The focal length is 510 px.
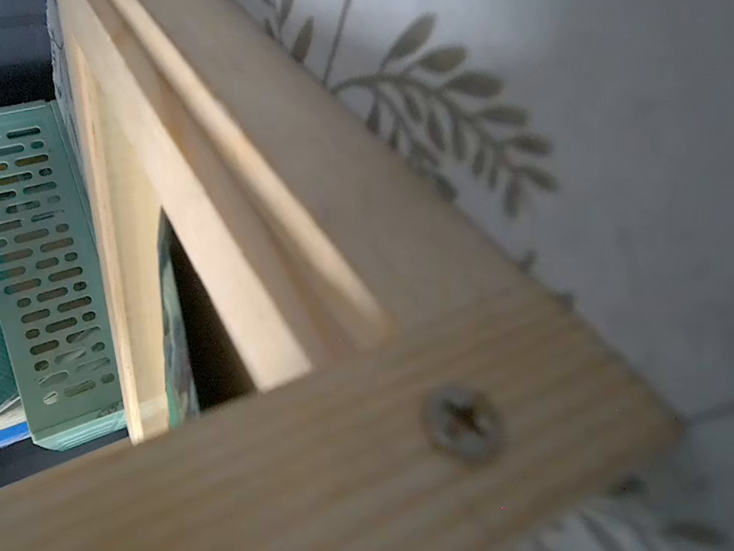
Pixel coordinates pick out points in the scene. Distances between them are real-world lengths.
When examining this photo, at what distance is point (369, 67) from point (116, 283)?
171mm

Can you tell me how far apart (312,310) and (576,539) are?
1.71 inches

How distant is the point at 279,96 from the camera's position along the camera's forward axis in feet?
0.268

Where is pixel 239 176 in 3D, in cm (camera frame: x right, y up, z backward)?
(-2.0, 1.4, -7.6)

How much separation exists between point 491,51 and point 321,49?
0.107 feet

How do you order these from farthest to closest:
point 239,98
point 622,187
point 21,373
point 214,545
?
point 21,373, point 239,98, point 622,187, point 214,545

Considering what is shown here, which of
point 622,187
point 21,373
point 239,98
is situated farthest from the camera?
point 21,373

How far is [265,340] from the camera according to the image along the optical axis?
2.61 inches

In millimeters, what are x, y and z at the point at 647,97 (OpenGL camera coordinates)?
(23, 14, -53)

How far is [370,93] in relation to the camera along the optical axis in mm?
79

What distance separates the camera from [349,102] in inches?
3.27

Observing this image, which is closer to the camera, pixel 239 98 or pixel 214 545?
pixel 214 545

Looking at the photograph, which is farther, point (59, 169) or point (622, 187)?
point (59, 169)

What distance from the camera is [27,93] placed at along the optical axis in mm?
420

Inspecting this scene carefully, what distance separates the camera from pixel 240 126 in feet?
0.245

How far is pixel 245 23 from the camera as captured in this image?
3.84 inches

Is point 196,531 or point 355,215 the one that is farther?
point 355,215

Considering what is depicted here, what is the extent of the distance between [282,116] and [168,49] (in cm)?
3.0

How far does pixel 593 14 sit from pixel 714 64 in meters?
0.011

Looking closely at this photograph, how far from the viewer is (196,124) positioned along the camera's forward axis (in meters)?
0.084

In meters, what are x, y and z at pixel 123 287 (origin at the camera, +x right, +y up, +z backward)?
(-0.107, -0.005, -0.204)

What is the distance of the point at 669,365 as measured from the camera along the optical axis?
5.7 centimetres

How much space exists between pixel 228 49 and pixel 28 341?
33.9 centimetres
